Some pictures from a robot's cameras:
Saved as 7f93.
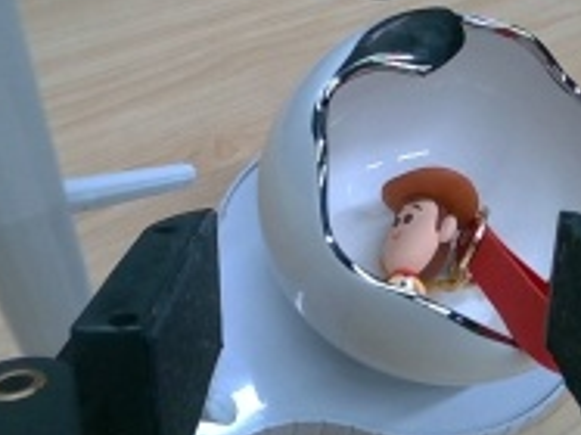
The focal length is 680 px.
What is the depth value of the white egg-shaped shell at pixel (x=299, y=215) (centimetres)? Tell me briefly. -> I'd say 20.4 cm.
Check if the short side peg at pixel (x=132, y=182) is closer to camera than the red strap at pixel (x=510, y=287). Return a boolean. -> True
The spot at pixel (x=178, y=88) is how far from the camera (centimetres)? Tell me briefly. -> The spot at pixel (x=178, y=88) sits about 36.8 cm away.
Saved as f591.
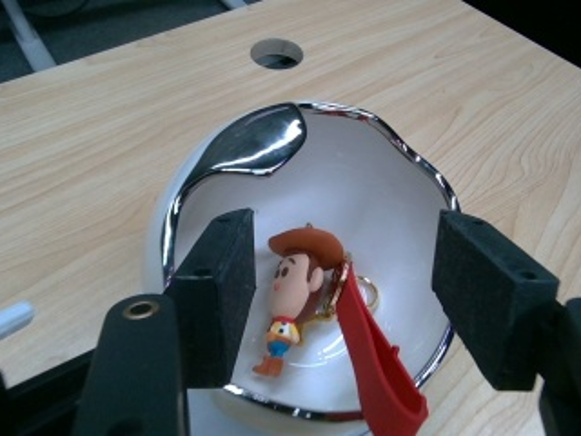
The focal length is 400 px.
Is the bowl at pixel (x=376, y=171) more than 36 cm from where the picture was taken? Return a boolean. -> False
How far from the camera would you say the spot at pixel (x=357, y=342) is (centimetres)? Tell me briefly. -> Roughly 15.4 cm from the viewpoint.
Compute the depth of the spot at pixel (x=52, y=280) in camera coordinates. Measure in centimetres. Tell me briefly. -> Roughly 23.1 cm.
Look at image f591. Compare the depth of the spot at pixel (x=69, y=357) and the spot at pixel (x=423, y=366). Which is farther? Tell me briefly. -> The spot at pixel (x=69, y=357) is further.
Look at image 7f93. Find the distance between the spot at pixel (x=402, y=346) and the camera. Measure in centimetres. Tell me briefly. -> Roughly 20.4 cm from the viewpoint.
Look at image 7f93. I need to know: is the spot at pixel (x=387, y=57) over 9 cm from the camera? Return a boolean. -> True
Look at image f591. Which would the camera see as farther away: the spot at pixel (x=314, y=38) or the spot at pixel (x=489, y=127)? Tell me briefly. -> The spot at pixel (x=314, y=38) sits farther back.
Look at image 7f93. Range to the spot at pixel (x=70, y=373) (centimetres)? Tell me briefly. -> I'd say 6.9 cm.
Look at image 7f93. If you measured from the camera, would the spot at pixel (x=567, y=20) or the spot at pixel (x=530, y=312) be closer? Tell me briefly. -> The spot at pixel (x=530, y=312) is nearer.
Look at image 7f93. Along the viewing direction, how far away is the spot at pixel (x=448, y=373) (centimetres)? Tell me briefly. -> Maybe 21.3 cm.
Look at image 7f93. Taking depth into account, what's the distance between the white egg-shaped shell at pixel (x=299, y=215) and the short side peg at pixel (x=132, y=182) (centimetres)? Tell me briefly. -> I get 6.0 cm.
